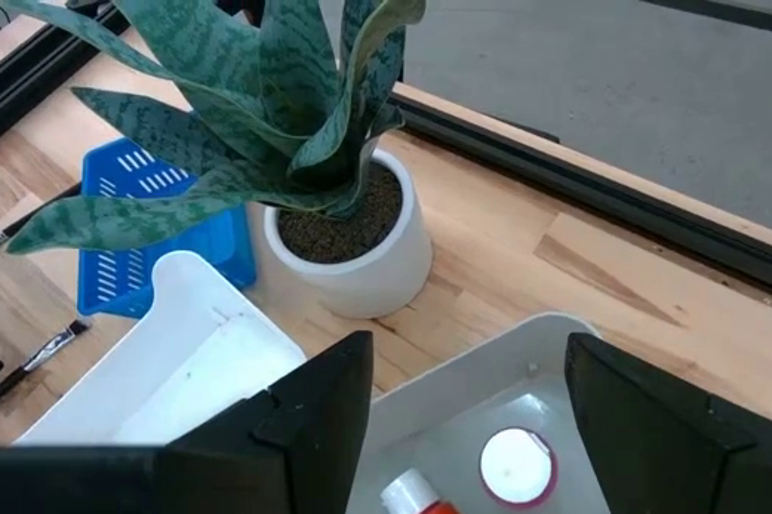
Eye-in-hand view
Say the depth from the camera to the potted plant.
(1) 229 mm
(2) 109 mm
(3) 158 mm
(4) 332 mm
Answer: (1)
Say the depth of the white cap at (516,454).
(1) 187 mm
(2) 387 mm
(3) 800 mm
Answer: (1)
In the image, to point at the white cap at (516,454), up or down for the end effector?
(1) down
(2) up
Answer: (1)
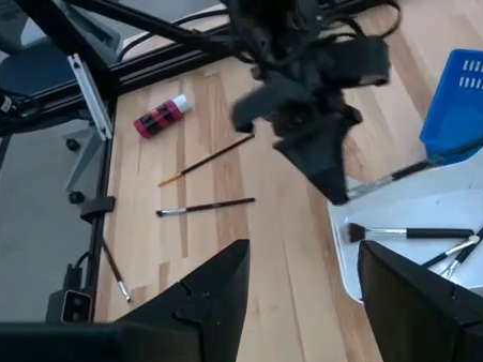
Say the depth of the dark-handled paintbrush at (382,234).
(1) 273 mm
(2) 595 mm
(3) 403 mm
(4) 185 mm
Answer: (3)
